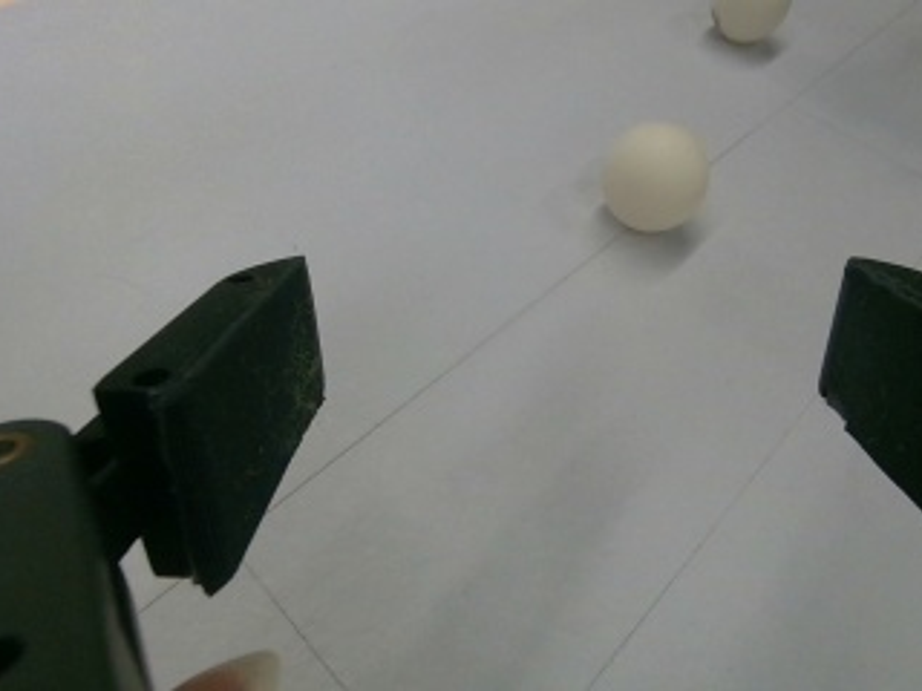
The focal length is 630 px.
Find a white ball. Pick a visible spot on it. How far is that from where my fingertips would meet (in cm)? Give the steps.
Where the fingertips would meet: pixel (560, 318), depth ~ 10.8 cm
White ball: pixel (658, 171), depth ~ 21.8 cm
Forward = object depth - fingertip depth = 21.8 - 10.8 = 11.0 cm
Right of the fingertips ~ 3.9 cm
Down from the fingertips ~ -5.6 cm
Distance = sqrt(forward**2 + right**2 + down**2) = sqrt(11.0**2 + 3.9**2 + (-5.6)**2) = 12.9 cm
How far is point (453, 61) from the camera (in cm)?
30.4
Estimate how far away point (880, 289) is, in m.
0.087
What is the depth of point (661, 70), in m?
0.315
